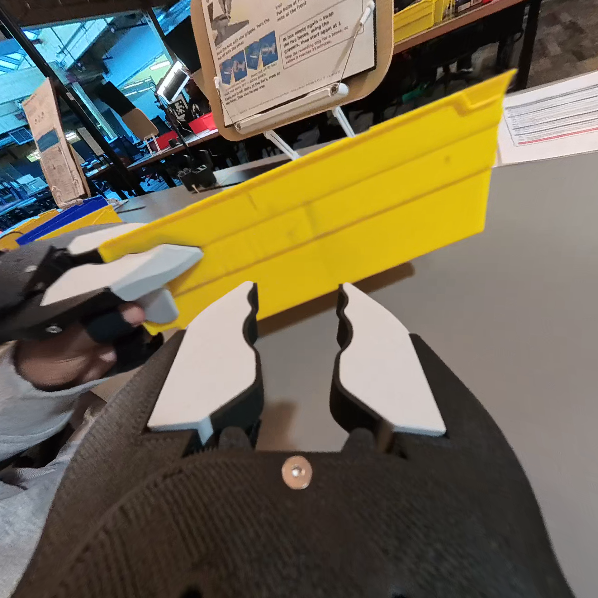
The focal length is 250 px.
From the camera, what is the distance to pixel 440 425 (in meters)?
0.064

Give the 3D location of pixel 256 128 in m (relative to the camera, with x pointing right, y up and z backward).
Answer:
(-0.079, 0.312, -0.461)

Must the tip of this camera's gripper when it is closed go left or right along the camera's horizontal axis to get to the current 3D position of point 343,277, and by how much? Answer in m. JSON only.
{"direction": "right", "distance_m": 0.037}

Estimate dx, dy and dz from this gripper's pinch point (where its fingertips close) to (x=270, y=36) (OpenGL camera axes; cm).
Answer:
(-4.4, 39.7, -24.1)

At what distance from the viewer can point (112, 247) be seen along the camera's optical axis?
0.522 feet

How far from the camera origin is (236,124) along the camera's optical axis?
46.1 cm

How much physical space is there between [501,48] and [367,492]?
4.475 metres

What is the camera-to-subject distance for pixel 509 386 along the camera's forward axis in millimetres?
165

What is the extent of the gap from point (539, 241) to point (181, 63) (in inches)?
101.65

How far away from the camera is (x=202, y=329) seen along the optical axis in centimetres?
9.3

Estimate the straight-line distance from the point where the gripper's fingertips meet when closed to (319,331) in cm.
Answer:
11.5

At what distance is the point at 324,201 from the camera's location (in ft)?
0.551

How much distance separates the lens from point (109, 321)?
0.164 metres

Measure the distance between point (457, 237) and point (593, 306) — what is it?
10.2 centimetres

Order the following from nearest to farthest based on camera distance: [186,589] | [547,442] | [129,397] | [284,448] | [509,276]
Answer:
1. [186,589]
2. [129,397]
3. [547,442]
4. [284,448]
5. [509,276]

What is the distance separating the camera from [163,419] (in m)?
0.063

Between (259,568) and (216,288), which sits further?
(216,288)

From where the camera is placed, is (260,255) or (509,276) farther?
(509,276)

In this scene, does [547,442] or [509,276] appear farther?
[509,276]

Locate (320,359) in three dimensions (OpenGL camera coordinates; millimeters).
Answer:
(20, -55, -229)

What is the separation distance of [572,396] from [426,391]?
0.152 m

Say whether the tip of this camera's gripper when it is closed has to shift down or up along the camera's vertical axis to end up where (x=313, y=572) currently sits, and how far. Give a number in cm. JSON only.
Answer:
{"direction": "down", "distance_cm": 4.9}

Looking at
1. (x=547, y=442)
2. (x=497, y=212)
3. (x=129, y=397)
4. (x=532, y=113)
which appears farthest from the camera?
(x=532, y=113)

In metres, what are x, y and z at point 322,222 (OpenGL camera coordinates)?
(0.016, 0.054, -0.176)

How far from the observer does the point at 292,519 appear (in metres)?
0.044

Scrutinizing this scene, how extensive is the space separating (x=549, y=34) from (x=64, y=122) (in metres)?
7.536

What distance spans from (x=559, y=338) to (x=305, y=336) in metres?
0.192
